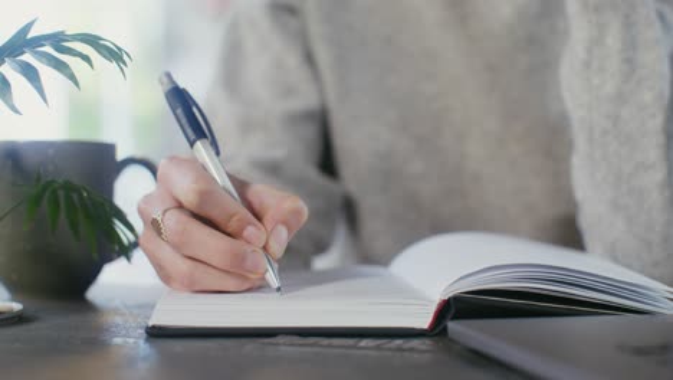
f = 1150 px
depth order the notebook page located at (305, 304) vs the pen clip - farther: the pen clip
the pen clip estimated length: 4.1 centimetres
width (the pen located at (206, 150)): 1.1 centimetres
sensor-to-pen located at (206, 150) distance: 59.2 centimetres
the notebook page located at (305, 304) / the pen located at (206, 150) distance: 11.7 centimetres
